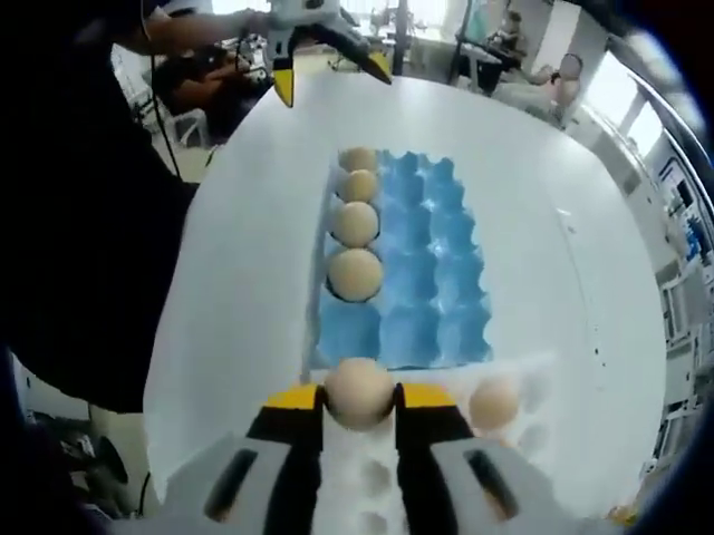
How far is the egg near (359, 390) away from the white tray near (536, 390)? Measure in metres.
The real-world distance between the egg near (359, 390) and the white tray near (536, 390) is approximately 0.18 m.

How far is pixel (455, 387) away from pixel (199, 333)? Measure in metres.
The real-world distance between pixel (455, 387) and pixel (199, 333) is approximately 0.23 m.

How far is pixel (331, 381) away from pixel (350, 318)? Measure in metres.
The real-world distance between pixel (331, 381) and pixel (350, 318) is approximately 0.08 m.

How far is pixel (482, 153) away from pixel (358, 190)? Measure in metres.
The real-world distance between pixel (482, 153) and pixel (358, 190) is approximately 0.27 m.

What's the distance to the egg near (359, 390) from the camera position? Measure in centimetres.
The egg near (359, 390) appears at a camera distance of 9 cm.

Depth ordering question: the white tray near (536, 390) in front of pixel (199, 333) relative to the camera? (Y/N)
Y.

